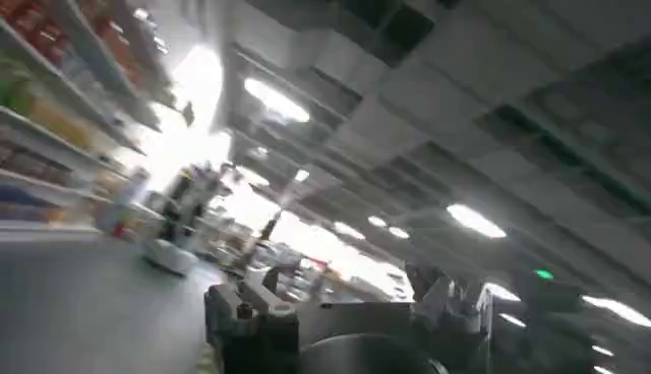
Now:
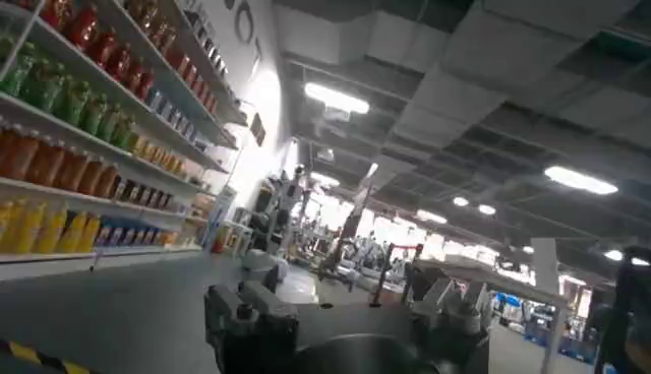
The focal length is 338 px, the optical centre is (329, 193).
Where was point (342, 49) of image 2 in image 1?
[290, 55]
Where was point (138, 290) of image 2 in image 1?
[3, 274]
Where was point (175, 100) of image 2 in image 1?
[94, 68]
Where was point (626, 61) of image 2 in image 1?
[523, 130]
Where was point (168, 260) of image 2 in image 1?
[53, 240]
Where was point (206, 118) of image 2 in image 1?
[128, 93]
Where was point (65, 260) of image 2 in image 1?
out of view
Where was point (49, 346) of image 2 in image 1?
out of view
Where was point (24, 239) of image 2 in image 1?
out of view
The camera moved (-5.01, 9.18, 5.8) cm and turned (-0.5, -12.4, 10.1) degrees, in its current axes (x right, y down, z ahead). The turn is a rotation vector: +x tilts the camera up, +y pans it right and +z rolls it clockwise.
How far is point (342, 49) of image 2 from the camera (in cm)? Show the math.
Same point in image 1: (290, 55)
Lens distortion: small
Corrected for the turn = (290, 55) rotated by (0.5, 12.4, -10.1) degrees = (339, 55)
Shift in y = 55 − 49 = 6 px, too small to triangulate
Estimated depth ≈ 597.2 cm
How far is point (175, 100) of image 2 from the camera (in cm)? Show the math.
Same point in image 1: (94, 68)
Lens distortion: small
Corrected for the turn = (94, 68) rotated by (0.5, 12.4, -10.1) degrees = (173, 112)
Shift in y = 112 − 100 = 12 px
Pixels from centre = 112 − 193 = -81 px
Depth = (focal length × move down − pixels from centre × move ahead) ÷ shift = (338 × 9.18 − (-81) × 5.8) ÷ 12 = (3102.84 − (-469.8)) ÷ 12 = 3572.64 ÷ 12 = 297.7 cm
